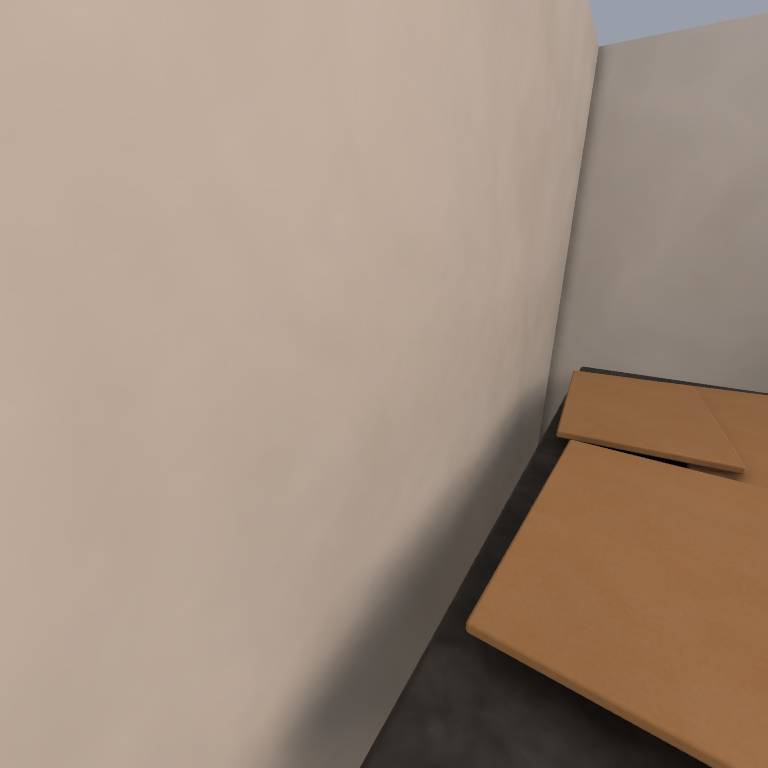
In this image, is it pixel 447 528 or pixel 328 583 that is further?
pixel 447 528

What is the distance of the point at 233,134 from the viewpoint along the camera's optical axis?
24.9cm

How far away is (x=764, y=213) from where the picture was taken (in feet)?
3.691

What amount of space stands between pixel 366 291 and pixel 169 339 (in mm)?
207

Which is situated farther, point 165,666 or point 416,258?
point 416,258

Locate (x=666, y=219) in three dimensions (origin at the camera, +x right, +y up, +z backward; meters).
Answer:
(0.858, 0.500, -1.238)

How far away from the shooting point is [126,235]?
0.682 ft

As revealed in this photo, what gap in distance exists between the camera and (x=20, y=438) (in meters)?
0.185

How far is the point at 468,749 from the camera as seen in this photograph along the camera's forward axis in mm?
321

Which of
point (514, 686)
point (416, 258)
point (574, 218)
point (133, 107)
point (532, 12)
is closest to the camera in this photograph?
point (133, 107)

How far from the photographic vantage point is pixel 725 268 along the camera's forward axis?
119.8 centimetres

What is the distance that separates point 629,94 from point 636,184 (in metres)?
0.253

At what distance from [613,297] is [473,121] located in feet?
3.433

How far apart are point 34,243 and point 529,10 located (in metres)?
0.813

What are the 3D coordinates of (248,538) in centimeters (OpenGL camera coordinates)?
(-10.7, -12.2, -32.3)

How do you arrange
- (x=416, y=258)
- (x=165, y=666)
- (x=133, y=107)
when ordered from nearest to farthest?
(x=133, y=107), (x=165, y=666), (x=416, y=258)

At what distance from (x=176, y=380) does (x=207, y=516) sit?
0.102m

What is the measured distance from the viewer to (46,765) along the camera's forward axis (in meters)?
0.221

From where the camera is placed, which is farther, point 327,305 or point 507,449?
point 507,449

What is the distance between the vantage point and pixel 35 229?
0.177m

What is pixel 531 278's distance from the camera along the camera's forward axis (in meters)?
1.005

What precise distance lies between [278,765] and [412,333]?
1.589 feet

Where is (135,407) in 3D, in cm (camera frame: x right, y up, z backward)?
(-13.9, -1.3, -22.7)
